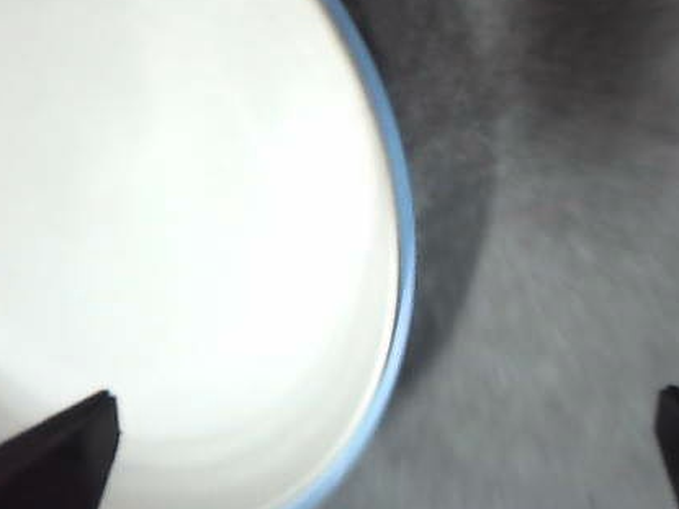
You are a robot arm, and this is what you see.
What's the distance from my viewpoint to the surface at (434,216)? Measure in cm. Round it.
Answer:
About 19 cm
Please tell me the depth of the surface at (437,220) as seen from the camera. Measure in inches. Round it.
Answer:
About 7 in
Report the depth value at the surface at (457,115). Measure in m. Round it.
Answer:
About 0.18 m
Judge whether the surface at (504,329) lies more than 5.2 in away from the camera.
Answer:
Yes
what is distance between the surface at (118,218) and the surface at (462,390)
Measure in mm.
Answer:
About 111 mm
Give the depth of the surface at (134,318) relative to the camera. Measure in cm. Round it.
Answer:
About 23 cm
